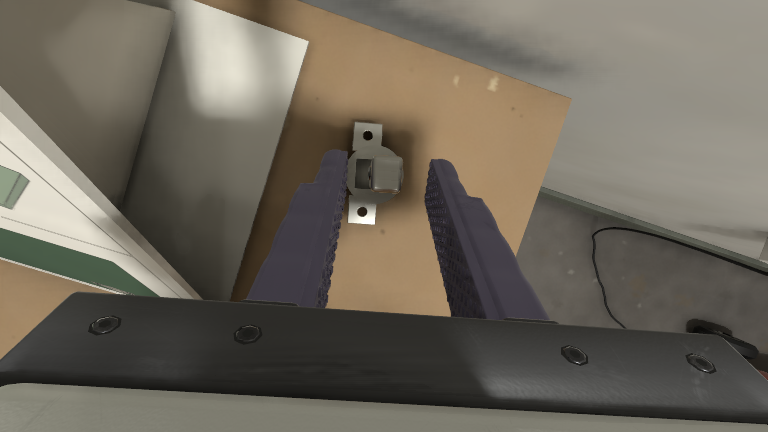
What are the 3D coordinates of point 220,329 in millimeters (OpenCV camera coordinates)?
(-29, 20, 71)

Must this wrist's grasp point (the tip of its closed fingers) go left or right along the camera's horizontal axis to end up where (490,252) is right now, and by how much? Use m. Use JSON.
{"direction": "right", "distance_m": 0.031}

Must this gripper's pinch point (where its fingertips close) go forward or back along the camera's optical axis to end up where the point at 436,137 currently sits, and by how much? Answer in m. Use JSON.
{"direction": "forward", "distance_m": 0.064}

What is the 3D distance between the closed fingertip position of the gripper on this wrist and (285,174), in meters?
0.091

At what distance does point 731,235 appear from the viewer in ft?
2.512

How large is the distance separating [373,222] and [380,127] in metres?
0.060

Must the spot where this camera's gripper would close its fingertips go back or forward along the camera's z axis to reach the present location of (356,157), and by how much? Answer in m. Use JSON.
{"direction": "forward", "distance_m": 0.050}

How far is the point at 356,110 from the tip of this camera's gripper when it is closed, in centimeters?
8.0

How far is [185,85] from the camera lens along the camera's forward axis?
25.8 centimetres

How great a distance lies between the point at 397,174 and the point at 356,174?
73 millimetres

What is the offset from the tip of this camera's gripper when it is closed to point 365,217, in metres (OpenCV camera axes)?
(-0.013, 0.021, 0.053)

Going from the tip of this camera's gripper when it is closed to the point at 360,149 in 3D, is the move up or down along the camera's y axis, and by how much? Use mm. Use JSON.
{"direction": "up", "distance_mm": 22}

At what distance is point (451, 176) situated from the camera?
0.182 metres

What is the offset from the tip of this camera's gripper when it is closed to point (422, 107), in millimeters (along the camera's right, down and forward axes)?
(24, -52, 62)

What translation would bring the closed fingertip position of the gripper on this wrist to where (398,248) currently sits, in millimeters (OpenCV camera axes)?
(8, 42, 69)

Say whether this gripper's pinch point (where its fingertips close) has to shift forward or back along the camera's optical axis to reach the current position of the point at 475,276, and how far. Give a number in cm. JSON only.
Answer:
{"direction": "back", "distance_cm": 9.4}

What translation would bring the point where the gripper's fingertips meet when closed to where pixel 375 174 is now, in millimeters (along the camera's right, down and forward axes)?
(-6, 0, -12)

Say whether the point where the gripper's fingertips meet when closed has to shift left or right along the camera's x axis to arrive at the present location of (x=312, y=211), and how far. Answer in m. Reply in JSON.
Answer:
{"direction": "left", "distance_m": 0.026}

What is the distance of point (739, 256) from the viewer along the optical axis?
3.308 ft
